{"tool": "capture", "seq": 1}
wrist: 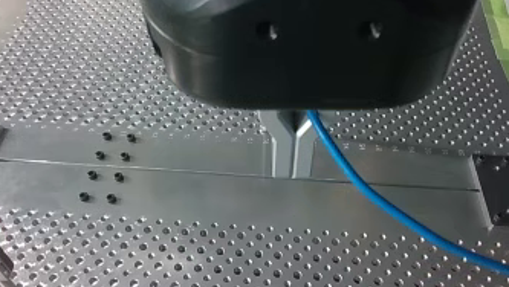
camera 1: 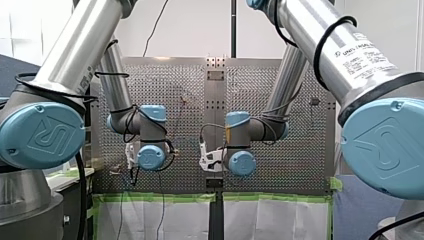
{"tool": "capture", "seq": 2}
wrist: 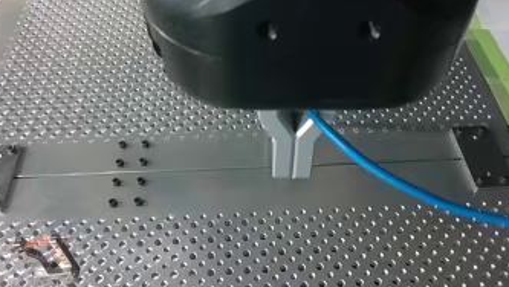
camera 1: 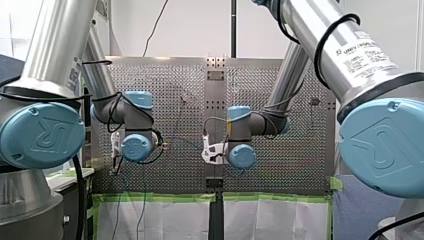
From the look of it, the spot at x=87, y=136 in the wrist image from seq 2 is 63.1 cm from the camera.
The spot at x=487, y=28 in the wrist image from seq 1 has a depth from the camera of 73.2 cm.
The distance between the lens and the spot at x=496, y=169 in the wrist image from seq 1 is 54.7 cm.
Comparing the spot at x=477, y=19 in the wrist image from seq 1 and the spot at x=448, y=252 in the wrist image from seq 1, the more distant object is the spot at x=477, y=19 in the wrist image from seq 1.
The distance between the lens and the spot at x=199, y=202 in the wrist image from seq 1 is 51.9 cm.
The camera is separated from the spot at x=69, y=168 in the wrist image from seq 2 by 59.7 cm.
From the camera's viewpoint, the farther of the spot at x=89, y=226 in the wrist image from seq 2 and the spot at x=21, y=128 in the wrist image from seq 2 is the spot at x=21, y=128 in the wrist image from seq 2.
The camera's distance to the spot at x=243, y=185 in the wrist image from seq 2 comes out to 58.0 cm.
